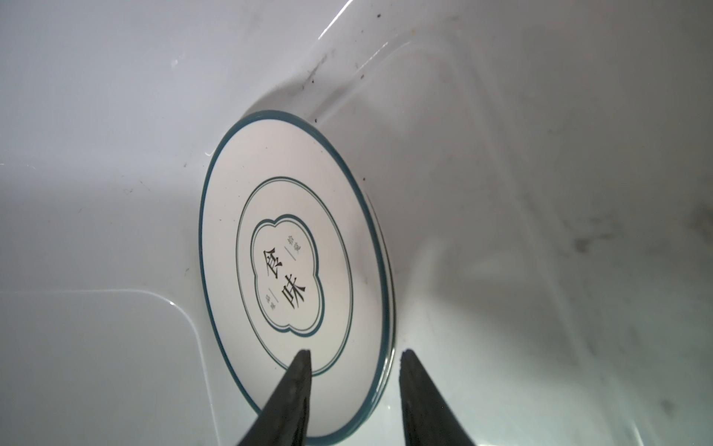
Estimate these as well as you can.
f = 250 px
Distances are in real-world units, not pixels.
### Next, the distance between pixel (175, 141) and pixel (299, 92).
10.6 centimeters

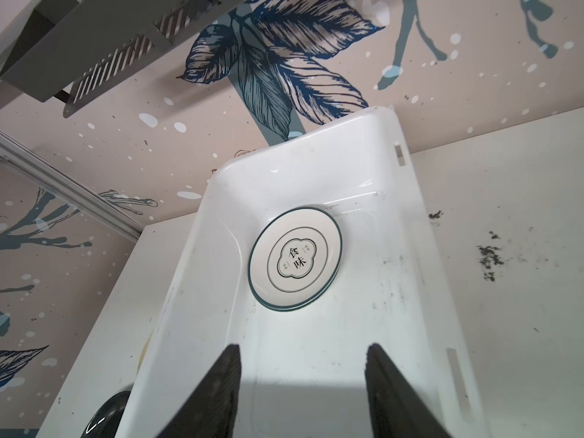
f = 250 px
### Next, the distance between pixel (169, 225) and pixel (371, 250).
58.0 centimeters

